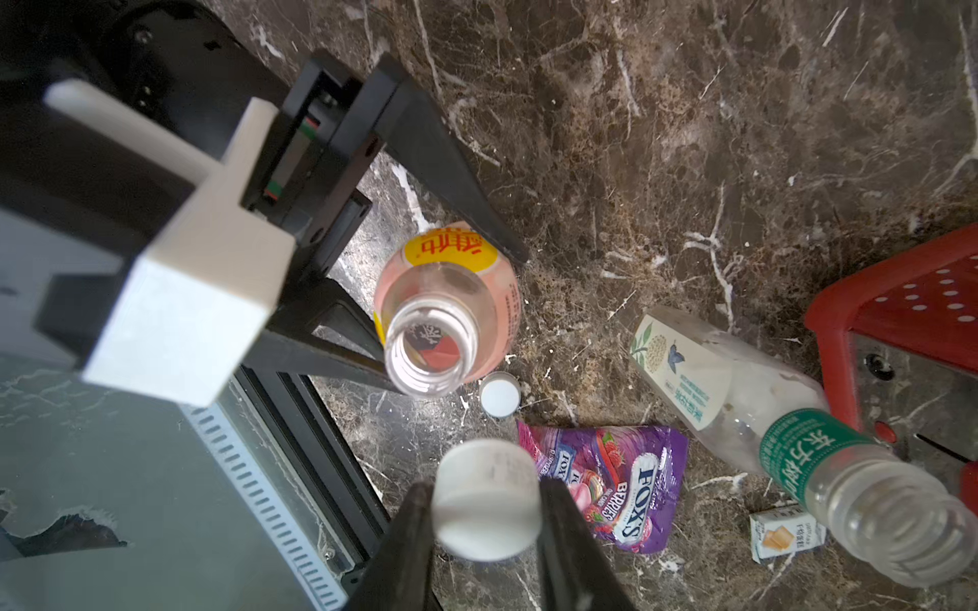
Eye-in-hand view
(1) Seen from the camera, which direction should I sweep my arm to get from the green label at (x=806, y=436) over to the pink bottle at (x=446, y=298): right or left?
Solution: left
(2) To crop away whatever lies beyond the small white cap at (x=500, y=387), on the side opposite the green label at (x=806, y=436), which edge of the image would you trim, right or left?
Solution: left
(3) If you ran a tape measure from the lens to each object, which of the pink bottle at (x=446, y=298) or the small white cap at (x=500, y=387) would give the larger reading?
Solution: the small white cap
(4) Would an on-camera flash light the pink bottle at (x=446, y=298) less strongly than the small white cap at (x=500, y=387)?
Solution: no
